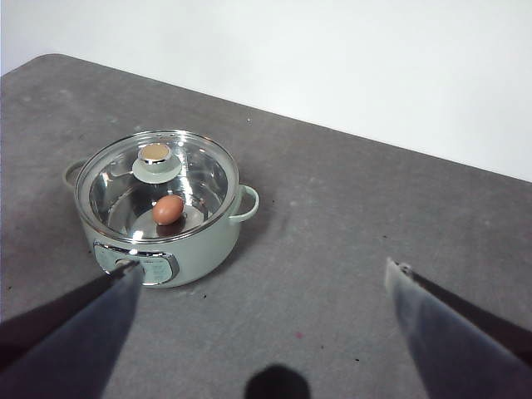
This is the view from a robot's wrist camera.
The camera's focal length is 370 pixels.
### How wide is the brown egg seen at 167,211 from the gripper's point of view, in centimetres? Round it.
5cm

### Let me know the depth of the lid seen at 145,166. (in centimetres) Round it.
52cm

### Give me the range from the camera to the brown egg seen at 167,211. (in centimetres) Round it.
60cm

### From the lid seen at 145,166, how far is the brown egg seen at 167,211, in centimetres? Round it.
10cm

